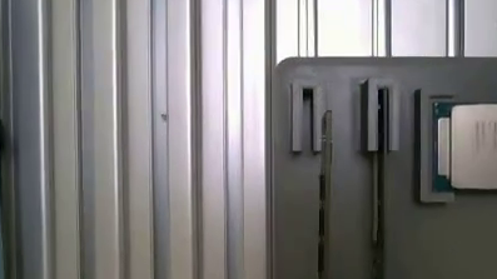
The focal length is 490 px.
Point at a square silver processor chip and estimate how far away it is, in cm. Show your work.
Location: (488, 131)
Endpoints: (486, 104), (486, 189)
Span in the image = 189 - 104 = 85 px
True span ~ 4.2 cm
Distance = focal length * true span / span in the image = 490 * 4.2 / 85 = 24.2 cm
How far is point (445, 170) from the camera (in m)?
0.25
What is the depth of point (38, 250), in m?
0.27
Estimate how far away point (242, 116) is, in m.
0.27
